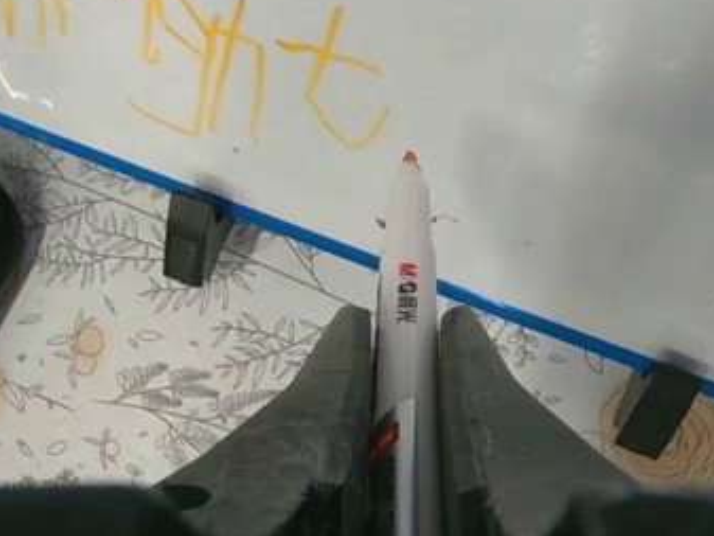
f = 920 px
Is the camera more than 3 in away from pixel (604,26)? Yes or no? yes
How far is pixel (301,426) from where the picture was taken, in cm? 9.6 cm
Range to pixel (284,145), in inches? 10.0 in
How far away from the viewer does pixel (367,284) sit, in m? 0.297 m
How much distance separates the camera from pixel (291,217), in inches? 10.8 in
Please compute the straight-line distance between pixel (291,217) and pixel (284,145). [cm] 2.8 cm
